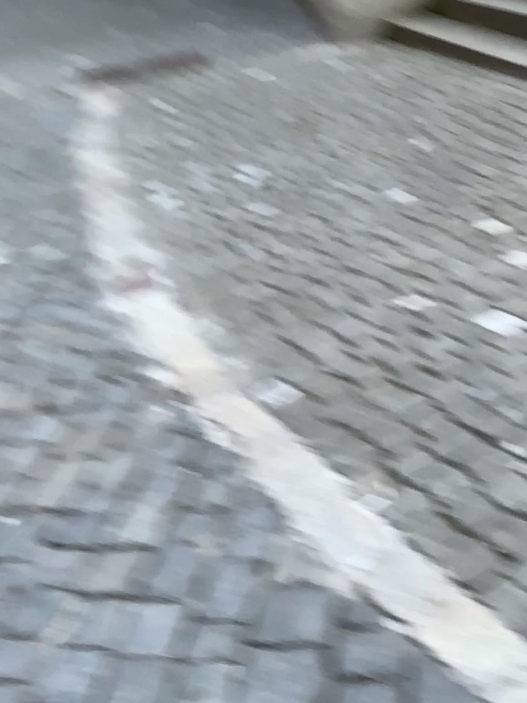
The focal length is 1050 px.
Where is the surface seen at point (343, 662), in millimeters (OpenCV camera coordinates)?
(145, 555, 1923)

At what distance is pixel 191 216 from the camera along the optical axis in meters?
4.18

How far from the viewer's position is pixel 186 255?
3.87 m

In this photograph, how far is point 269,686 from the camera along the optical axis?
190cm

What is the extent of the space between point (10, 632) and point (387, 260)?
1.85 metres

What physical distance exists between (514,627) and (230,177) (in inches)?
113

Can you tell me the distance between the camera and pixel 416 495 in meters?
2.33

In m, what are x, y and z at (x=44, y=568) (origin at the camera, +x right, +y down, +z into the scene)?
(-0.46, 0.46, 2.32)

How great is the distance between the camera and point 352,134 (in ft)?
15.0

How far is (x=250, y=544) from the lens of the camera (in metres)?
2.28

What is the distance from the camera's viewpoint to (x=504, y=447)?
239cm

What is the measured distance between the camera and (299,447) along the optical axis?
259 cm

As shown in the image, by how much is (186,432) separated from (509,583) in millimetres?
1037

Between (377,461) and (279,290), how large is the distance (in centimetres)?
113

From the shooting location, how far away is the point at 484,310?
9.95 feet

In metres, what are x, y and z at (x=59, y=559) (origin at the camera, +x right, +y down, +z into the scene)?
(-0.44, 0.45, 2.34)
